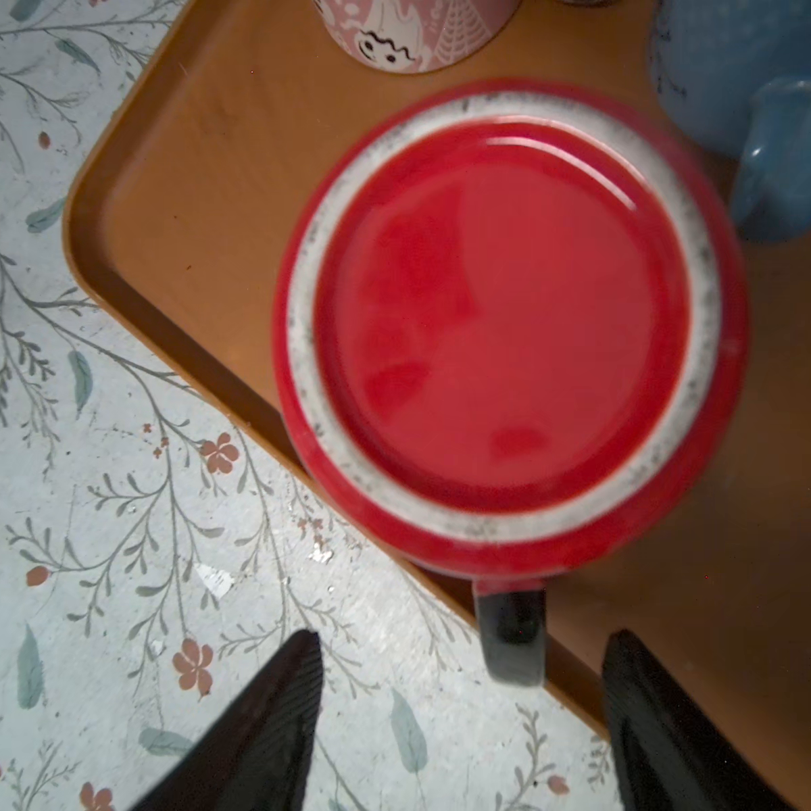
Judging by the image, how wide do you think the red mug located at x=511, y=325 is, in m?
0.076m
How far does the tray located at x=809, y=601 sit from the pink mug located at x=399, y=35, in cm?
21.6cm
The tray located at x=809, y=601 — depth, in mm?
137mm
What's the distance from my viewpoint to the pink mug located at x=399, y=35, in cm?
15.7cm
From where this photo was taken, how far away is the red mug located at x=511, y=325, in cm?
7.5cm
